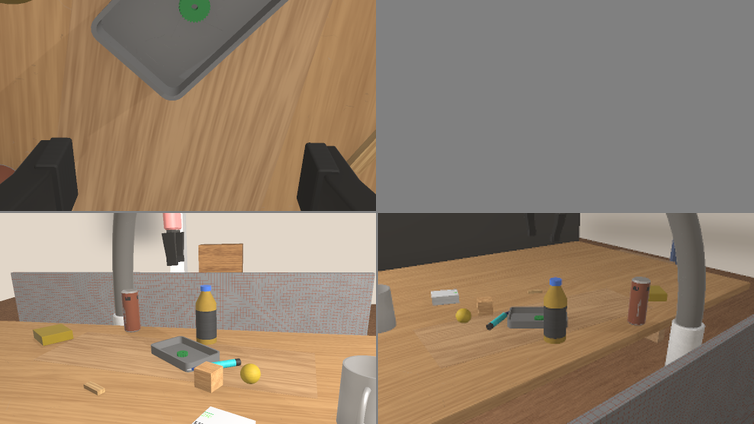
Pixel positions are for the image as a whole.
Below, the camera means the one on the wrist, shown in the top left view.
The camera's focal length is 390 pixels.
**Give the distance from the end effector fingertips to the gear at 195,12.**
22.9 cm.

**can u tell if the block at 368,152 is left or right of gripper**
Right.

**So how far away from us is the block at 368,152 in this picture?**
41.5 cm.

